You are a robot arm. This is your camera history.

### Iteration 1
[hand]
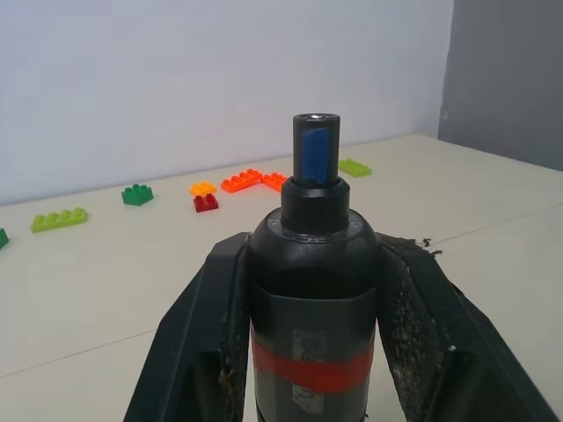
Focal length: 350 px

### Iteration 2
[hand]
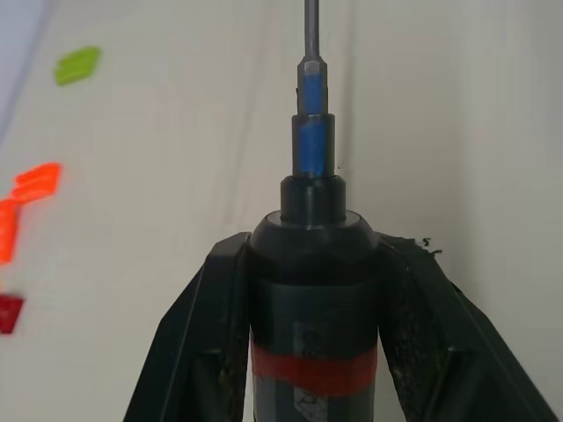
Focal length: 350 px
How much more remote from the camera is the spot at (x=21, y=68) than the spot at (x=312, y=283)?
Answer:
~0.377 m
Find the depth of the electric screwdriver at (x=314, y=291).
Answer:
~0.076 m
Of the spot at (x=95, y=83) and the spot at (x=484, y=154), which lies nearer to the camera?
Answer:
The spot at (x=484, y=154)
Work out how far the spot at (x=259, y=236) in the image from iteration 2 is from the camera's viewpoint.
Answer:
~0.084 m
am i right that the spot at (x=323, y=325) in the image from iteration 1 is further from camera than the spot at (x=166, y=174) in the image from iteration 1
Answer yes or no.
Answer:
No
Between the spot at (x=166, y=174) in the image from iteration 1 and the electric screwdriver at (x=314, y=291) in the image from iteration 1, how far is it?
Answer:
~0.590 m
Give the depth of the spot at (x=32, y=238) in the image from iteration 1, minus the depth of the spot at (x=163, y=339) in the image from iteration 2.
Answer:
0.375 m
